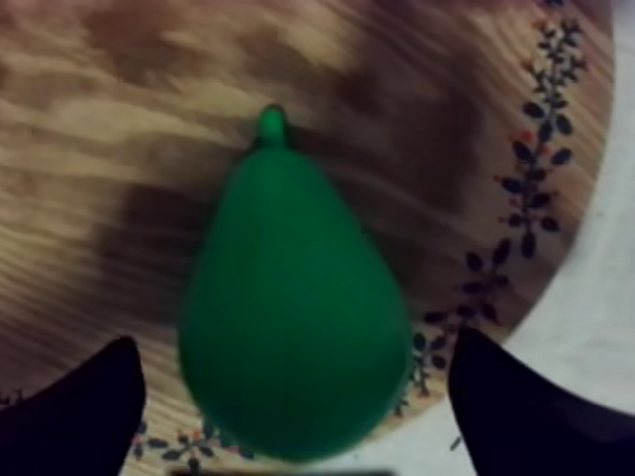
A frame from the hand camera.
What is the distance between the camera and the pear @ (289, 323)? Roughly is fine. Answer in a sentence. The distance between the camera and the pear @ (289, 323) comes out to 10 centimeters.
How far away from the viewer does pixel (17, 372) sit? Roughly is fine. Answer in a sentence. The picture puts pixel (17, 372) at a depth of 16 centimeters.
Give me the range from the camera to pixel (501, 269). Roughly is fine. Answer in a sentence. Measured from the camera, pixel (501, 269) is 15 centimeters away.
